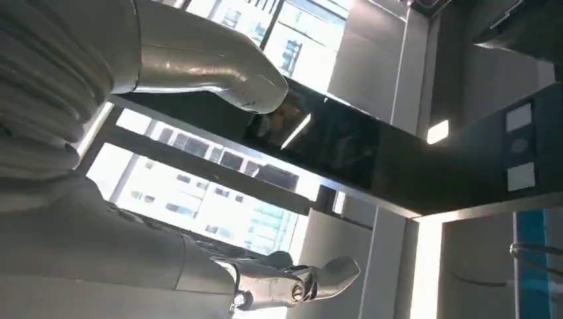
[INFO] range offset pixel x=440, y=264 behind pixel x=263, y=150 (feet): 4.1
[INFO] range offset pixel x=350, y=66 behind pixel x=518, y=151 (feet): 11.1
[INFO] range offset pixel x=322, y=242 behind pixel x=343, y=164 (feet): 7.3
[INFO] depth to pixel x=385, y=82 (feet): 12.5
